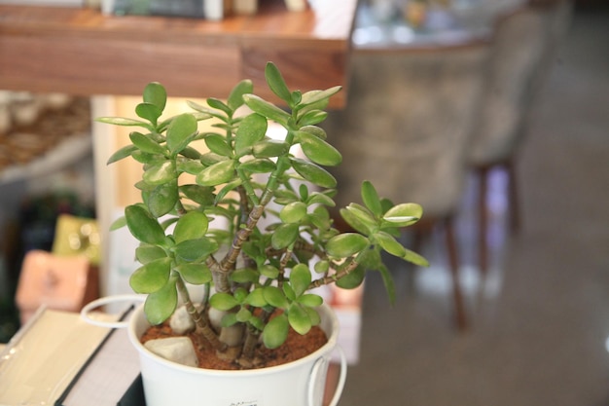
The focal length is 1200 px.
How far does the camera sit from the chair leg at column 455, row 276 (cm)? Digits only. 327.0
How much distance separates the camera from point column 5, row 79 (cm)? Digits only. 166.9
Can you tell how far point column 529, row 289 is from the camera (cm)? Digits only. 350.7
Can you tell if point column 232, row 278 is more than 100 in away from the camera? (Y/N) N
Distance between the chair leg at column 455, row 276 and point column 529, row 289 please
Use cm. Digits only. 34.6
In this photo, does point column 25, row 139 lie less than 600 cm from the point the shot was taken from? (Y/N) Y
